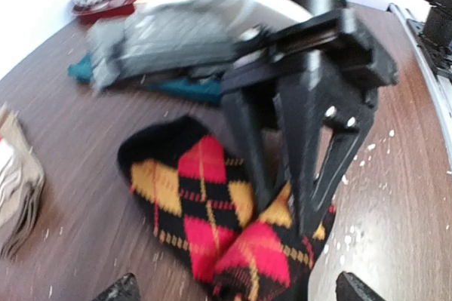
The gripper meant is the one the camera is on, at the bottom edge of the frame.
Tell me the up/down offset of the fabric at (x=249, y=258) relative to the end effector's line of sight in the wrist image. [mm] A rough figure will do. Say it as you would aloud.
up: two millimetres
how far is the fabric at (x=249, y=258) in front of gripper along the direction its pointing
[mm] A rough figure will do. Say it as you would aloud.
sixteen millimetres
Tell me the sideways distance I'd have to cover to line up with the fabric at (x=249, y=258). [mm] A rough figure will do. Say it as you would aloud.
right: five millimetres
